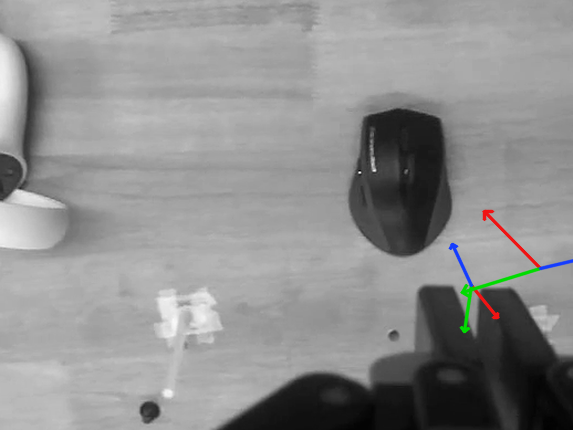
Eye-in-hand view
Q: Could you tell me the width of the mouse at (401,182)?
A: 0.069 m
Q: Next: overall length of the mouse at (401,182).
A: 0.102 m
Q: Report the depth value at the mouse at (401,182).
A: 0.550 m
